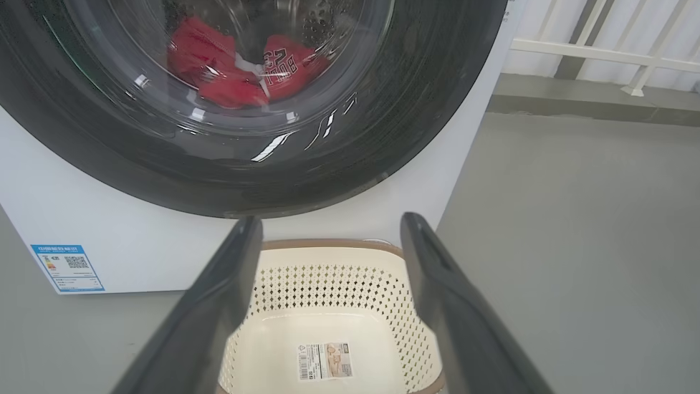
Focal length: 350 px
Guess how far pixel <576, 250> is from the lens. 82.4 cm.
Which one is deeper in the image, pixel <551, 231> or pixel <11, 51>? Pixel <551, 231>.
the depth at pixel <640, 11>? 137.2 cm.
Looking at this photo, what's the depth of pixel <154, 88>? 36.8 cm.
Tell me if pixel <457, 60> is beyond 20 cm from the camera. Yes.
